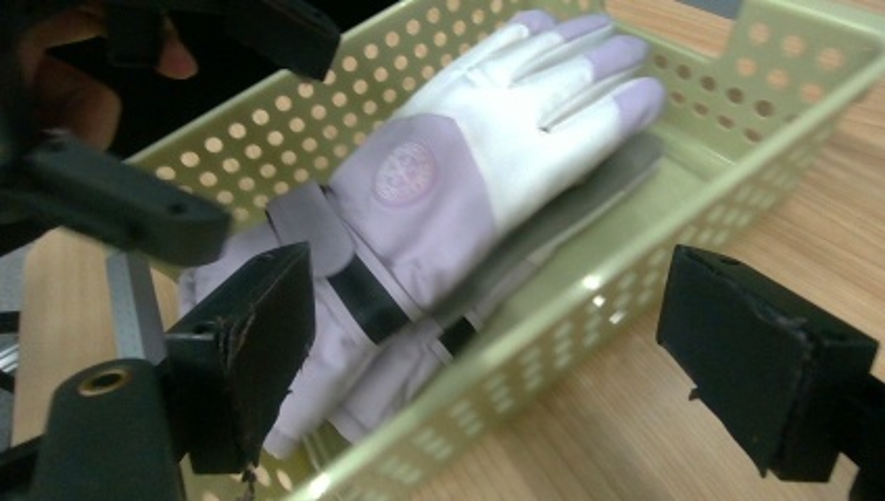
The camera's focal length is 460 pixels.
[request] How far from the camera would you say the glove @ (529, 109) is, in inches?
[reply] I'd estimate 7.9 in.
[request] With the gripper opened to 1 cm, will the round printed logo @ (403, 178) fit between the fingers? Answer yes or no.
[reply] no
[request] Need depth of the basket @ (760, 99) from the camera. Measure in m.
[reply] Its depth is about 0.212 m.
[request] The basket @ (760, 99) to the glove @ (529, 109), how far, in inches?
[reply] 4.4 in or so.
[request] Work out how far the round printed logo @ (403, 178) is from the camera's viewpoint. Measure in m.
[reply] The depth is 0.197 m.
